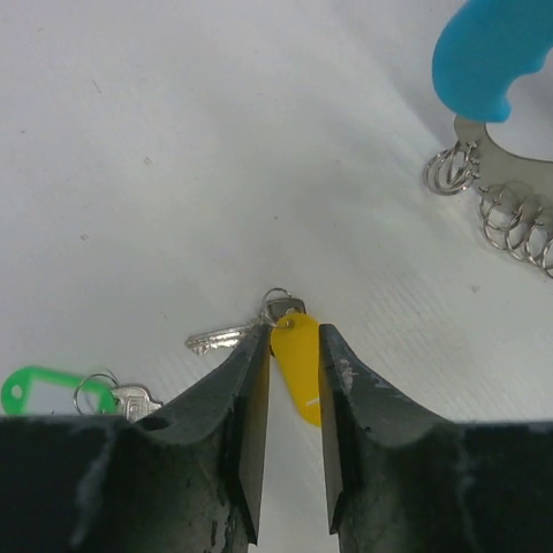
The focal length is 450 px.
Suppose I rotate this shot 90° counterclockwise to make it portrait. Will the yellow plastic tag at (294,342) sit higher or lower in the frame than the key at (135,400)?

Higher.

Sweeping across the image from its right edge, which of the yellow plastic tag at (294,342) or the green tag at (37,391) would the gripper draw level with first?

The yellow plastic tag.

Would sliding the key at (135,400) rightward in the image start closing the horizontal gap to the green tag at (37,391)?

No.

